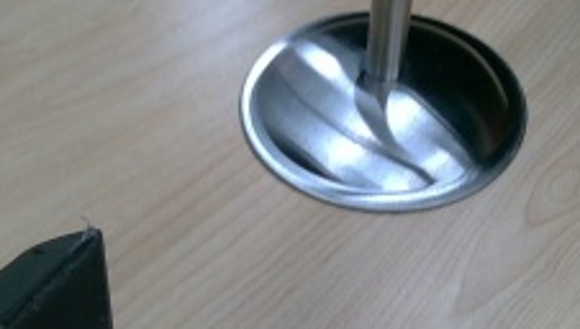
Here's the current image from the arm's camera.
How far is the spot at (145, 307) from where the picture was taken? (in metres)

Close to 0.228 m.

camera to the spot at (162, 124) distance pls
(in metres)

Estimated at 0.296 m.

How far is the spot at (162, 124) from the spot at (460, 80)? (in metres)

Somewhere around 0.159 m.

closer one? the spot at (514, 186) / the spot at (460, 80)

It looks like the spot at (514, 186) is nearer.

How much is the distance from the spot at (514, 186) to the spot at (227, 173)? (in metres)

Around 0.136 m.

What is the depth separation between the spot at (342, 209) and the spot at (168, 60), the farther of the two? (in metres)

The gap is 0.075 m.

